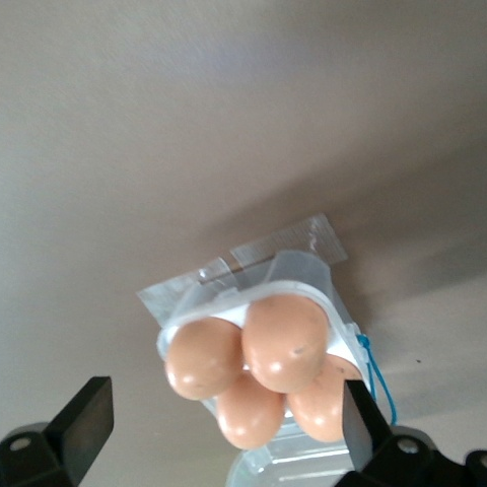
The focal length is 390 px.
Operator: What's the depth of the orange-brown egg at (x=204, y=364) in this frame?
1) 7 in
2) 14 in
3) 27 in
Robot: 1) 7 in
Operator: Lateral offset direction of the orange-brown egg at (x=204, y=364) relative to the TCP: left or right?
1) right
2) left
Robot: 2) left
